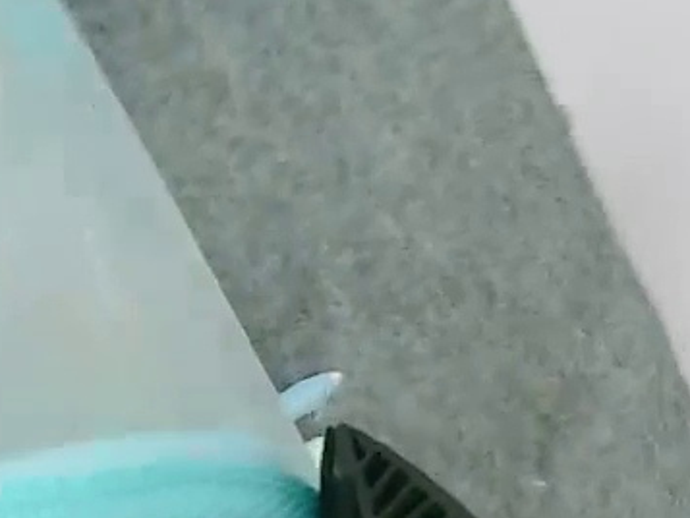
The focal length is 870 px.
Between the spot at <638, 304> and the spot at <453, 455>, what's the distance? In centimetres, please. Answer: 14.7 centimetres.
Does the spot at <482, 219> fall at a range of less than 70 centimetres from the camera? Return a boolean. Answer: True
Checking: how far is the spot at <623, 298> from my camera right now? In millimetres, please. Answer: 422 millimetres.
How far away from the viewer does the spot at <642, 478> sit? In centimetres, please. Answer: 40.6 centimetres.
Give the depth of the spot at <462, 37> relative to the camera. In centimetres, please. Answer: 38.8 centimetres.
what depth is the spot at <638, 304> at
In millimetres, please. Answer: 428 millimetres.
